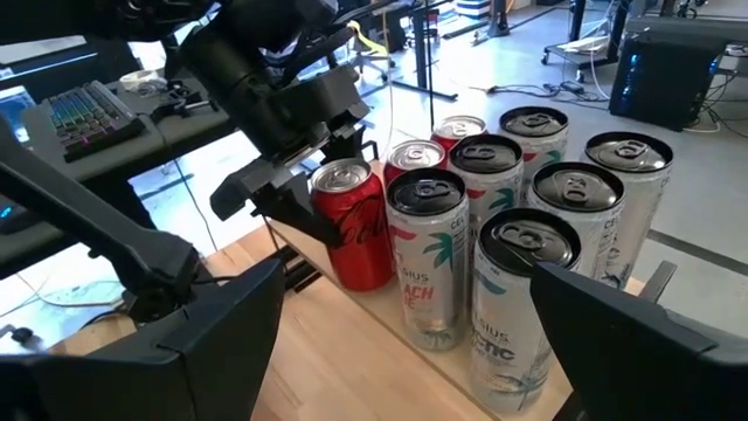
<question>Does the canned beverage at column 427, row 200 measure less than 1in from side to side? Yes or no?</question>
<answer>no</answer>
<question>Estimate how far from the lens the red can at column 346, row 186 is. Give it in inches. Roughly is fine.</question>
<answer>The camera sees the red can at column 346, row 186 at a depth of 13in.</answer>
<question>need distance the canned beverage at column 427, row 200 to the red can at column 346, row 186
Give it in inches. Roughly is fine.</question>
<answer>The straight-line distance between the canned beverage at column 427, row 200 and the red can at column 346, row 186 is 4in.</answer>
